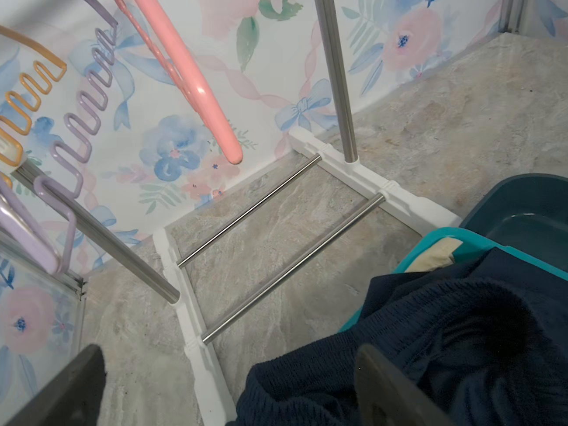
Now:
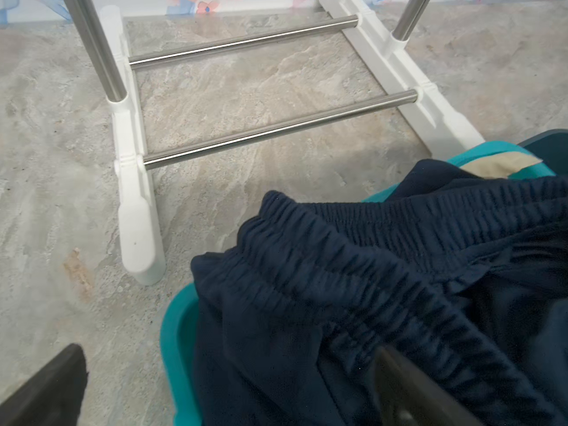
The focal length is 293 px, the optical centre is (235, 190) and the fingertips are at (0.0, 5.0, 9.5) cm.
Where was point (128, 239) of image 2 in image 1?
[205, 409]
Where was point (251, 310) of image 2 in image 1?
out of view
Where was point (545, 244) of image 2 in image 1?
[465, 324]
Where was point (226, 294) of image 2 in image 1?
out of view
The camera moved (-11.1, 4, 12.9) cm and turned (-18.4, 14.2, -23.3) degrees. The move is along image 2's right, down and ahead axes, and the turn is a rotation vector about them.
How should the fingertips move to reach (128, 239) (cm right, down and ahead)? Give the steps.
Match in image 1: (205, 409)
Lens distortion: small, but non-square pixels can throw off triangulation
Estimated depth ≈ 27.5 cm
Right of the camera ≈ -10.0 cm
Down from the camera ≈ 4.3 cm
Offset = (right, down, depth) - fingertips = (-10.0, 4.3, 27.5) - (0.0, 5.0, 9.5) = (-10.0, -0.7, 18.0) cm
Between the fingers? no
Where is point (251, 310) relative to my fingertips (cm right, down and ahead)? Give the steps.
Match in image 1: out of view, so can't triangulate
Estimated depth ≈ 11.6 cm
Right of the camera ≈ 0.6 cm
Down from the camera ≈ 4.5 cm
Offset = (right, down, depth) - fingertips = (0.6, 4.5, 11.6) - (0.0, 5.0, 9.5) = (0.6, -0.5, 2.1) cm
Between the fingers? no
